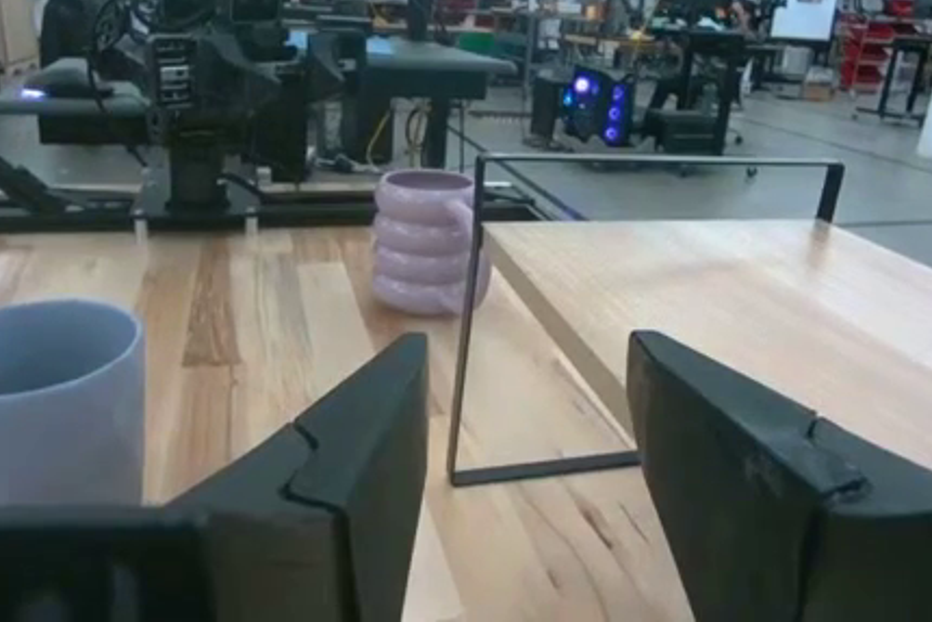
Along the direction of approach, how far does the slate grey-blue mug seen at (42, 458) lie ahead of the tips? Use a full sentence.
Only counting the approach direction, the slate grey-blue mug seen at (42, 458) is forward of the fingertip plane by 12.9 centimeters.
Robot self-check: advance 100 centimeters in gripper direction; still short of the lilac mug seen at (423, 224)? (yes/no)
no
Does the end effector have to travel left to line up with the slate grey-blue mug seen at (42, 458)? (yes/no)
yes
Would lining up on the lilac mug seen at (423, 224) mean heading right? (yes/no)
no
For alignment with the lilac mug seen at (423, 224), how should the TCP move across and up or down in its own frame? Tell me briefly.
You'd move 4.1 centimeters left and 12.5 centimeters down.
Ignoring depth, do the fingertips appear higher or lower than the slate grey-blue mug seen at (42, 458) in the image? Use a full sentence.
In the image, the fingertips appear higher than the slate grey-blue mug seen at (42, 458).
